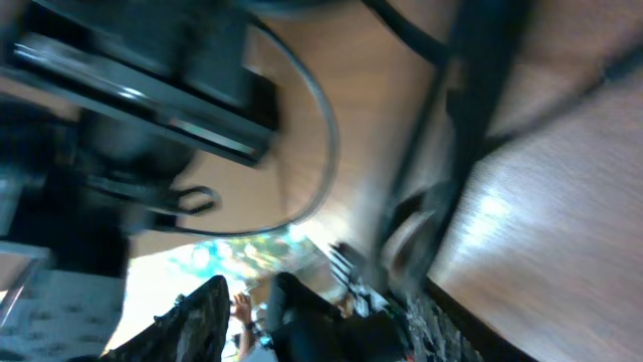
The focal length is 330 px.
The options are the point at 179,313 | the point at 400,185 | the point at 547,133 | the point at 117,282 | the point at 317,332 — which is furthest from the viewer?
the point at 400,185

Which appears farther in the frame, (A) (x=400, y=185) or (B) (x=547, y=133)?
(A) (x=400, y=185)

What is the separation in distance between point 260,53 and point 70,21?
727 mm

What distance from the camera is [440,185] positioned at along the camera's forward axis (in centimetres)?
31.1

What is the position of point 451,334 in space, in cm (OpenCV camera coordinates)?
(2.7, 3.1, 6.6)

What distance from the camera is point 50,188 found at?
169 millimetres

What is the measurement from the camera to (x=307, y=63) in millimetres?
547

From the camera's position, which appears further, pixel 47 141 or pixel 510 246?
pixel 510 246

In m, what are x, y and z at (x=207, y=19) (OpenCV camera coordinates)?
(-0.038, -0.054, 0.109)

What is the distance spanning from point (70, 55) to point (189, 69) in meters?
0.04

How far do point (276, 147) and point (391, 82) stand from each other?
1.710 ft

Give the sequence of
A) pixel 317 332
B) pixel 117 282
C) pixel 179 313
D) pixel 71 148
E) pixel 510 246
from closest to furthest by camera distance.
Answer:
1. pixel 179 313
2. pixel 71 148
3. pixel 117 282
4. pixel 510 246
5. pixel 317 332

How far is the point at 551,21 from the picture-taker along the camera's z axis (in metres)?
0.19

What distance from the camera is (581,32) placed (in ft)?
0.59

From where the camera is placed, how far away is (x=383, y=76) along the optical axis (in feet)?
1.18

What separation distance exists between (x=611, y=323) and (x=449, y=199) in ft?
0.45

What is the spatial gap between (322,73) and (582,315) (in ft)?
1.38

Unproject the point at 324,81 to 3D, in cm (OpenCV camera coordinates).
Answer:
(0.8, -15.0, 50.2)

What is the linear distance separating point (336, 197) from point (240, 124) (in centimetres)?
42.6

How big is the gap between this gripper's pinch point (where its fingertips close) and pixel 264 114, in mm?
80

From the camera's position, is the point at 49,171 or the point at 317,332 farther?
the point at 317,332

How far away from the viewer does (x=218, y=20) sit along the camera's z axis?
0.363 ft

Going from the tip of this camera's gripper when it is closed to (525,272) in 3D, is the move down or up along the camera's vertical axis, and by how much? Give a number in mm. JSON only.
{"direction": "down", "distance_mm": 35}

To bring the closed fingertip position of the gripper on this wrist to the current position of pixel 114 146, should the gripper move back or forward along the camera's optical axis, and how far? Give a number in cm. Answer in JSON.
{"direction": "forward", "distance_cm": 4.8}

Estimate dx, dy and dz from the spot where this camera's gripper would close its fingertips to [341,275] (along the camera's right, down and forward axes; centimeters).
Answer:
(3.6, 11.9, 43.3)

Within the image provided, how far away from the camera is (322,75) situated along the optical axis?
50.6 cm

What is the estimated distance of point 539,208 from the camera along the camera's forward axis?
22.5 centimetres
